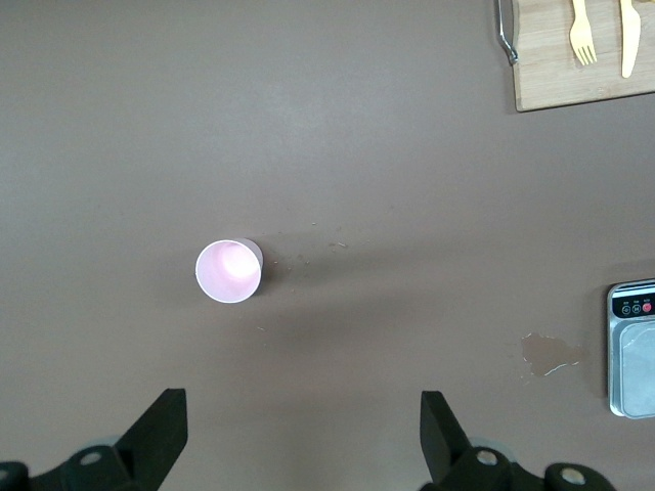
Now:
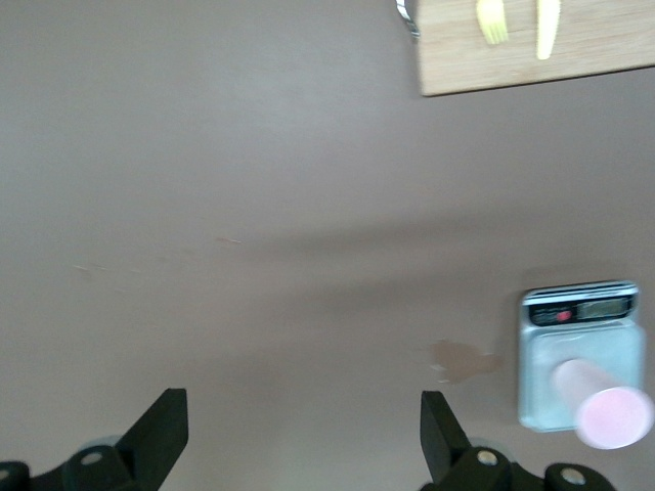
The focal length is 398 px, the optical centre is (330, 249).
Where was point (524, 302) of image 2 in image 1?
[610, 295]
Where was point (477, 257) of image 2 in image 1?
[564, 255]
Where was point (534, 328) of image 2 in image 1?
[619, 320]
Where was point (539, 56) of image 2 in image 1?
[623, 75]
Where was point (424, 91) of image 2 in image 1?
[521, 107]
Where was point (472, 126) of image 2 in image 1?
[561, 137]
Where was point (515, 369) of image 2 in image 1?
[598, 360]
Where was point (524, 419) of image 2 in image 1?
[613, 407]
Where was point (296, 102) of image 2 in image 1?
[406, 118]
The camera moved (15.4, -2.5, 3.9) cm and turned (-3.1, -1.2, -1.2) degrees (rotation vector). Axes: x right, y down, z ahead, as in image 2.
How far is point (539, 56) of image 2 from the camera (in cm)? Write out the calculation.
Same point in image 1: (623, 75)
Lens distortion: small
Without the rotation = (623, 75) rotated by (3.1, 1.2, 1.2) degrees = (648, 52)
Shift in x = 648 - 539 = 109 px
Pixels from centre = 648 - 330 = 318 px
Depth = (focal length × move right - pixels from centre × move ahead) / shift = (398 × 15.4 - 318 × 3.9) / 109 = (6129.2 - 1240.2) / 109 = 4889 / 109 = 44.9 cm
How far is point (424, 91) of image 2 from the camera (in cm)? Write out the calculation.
Same point in image 1: (521, 107)
Lens distortion: small
Without the rotation = (521, 107) rotated by (3.1, 1.2, 1.2) degrees = (539, 85)
Shift in x = 539 - 424 = 115 px
Pixels from centre = 539 - 330 = 209 px
Depth = (focal length × move right - pixels from centre × move ahead) / shift = (398 × 15.4 - 209 × 3.9) / 115 = (6129.2 - 815.1) / 115 = 5314.1 / 115 = 46.2 cm
